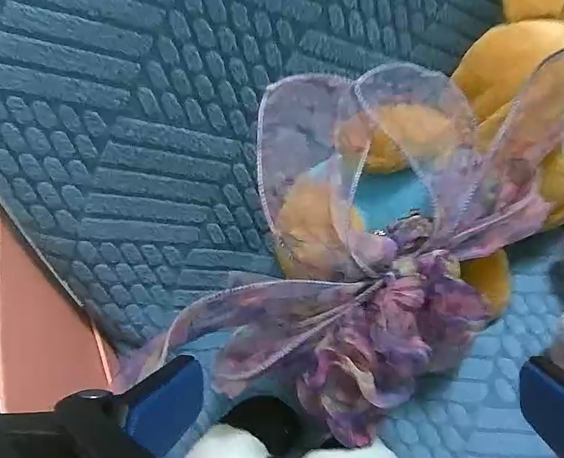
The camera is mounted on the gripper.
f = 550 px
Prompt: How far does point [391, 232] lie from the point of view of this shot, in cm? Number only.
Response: 22.8

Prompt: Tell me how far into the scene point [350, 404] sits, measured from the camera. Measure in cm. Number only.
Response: 19.8

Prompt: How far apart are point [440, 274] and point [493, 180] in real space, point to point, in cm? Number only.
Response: 5.1

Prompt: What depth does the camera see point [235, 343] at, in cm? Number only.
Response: 21.6

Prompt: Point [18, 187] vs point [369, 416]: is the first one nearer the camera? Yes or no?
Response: No.

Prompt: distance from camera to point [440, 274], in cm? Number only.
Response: 21.6

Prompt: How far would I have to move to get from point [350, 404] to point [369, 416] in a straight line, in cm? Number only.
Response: 0.9

